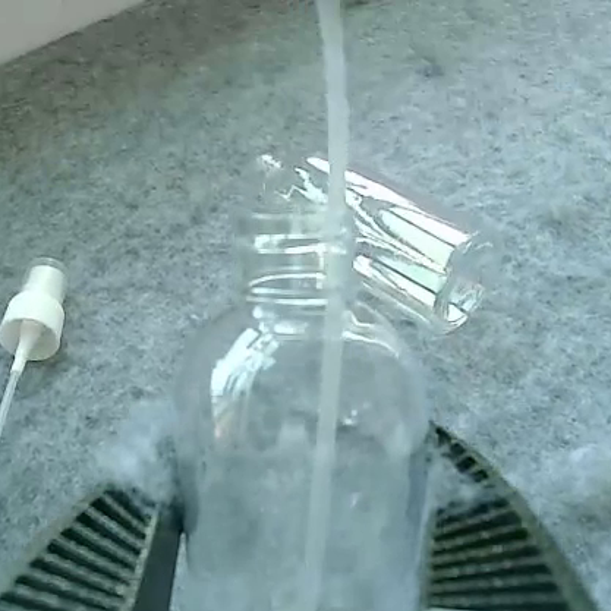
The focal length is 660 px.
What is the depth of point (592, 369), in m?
0.23
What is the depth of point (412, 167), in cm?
31.5
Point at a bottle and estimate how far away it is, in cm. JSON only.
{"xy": [249, 377], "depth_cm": 9.6}
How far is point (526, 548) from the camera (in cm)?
8.4
